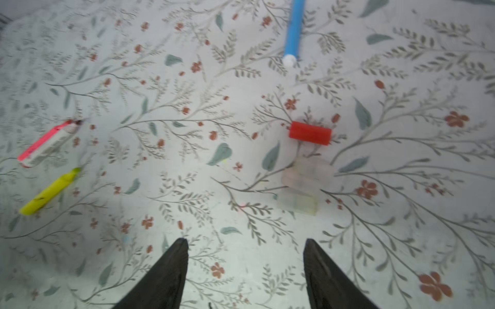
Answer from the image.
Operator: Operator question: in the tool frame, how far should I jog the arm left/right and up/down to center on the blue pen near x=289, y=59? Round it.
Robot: 5 centimeters right and 9 centimeters up
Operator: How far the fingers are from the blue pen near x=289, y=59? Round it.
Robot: 18 centimeters
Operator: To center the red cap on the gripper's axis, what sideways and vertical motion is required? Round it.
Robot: 7 centimeters right and 3 centimeters up
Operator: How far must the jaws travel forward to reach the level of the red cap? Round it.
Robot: 9 centimeters
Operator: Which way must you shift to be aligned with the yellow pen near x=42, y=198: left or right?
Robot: Left
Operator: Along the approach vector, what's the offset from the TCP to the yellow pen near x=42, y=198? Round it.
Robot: 15 centimeters
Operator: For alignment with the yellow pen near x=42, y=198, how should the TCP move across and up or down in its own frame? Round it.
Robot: 31 centimeters left and 9 centimeters down
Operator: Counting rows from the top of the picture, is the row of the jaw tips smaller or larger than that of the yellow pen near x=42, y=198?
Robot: Larger
